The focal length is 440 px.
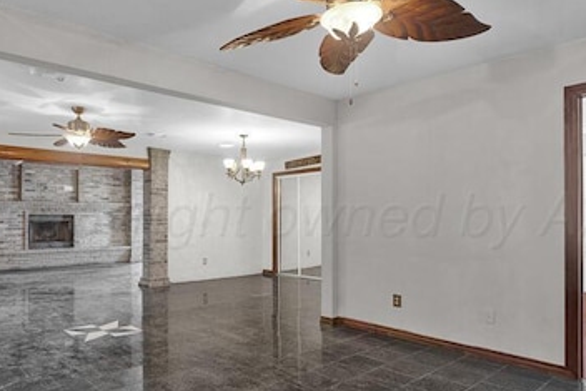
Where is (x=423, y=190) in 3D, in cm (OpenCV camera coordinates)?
(120, -3, 442)

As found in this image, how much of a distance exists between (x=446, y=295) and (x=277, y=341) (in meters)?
1.63

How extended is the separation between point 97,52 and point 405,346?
362 cm

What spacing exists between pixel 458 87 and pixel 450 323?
2.13m

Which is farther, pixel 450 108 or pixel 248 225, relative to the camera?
pixel 248 225

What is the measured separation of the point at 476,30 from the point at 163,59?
7.28 feet

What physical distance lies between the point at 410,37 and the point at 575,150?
2.01 m

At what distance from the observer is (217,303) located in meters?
6.23

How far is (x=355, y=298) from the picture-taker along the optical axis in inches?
192

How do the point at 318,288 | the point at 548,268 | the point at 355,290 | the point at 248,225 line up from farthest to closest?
the point at 248,225 → the point at 318,288 → the point at 355,290 → the point at 548,268

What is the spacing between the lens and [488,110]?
4.07 m

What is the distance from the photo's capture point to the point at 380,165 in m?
4.74

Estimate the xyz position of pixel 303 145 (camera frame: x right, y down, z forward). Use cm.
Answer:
(14, -87, 806)

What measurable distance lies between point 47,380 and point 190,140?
4.90 m

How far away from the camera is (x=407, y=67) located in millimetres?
4122

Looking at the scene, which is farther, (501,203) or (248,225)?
(248,225)

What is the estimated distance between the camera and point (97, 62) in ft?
9.93

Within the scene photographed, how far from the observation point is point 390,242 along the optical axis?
15.1ft

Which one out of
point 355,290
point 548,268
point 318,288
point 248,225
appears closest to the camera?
point 548,268

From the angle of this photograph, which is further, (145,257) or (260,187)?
(260,187)

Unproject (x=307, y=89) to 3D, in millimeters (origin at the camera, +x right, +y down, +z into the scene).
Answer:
(109, -1075, 4636)

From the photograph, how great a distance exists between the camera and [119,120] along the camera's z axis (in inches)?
227

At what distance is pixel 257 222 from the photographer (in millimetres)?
9715
